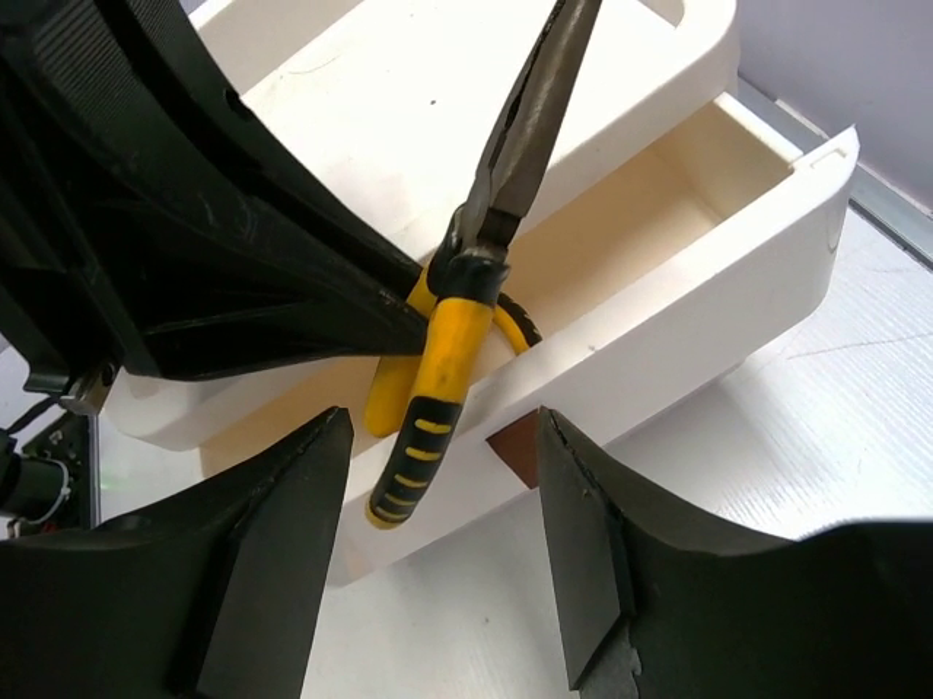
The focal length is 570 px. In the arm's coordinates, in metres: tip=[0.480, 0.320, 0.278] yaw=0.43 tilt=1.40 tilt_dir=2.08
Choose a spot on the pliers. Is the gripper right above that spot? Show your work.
Pliers: at (458, 287)
Spot straight below the gripper: (442, 421)
Offset right in the picture ≈ 0.013 m
Offset up in the picture ≈ 0.025 m
Picture right, in the arm's axes = (cos(yaw), sin(yaw)) = (cos(0.43), sin(0.43)) = (0.909, 0.417)
Picture up, in the arm's axes = (-sin(yaw), cos(yaw)) = (-0.417, 0.909)
Move = offset right * picture right + offset up * picture up = 0.013 * (0.909, 0.417) + 0.025 * (-0.417, 0.909) = (0.001, 0.028) m
New position = tip + move = (0.480, 0.320) + (0.001, 0.028) = (0.481, 0.348) m
Length of the move = sqrt(0.001^2 + 0.028^2) = 0.028 m
Lined up (within 0.02 m)? 0.028 >= 0.02, so no
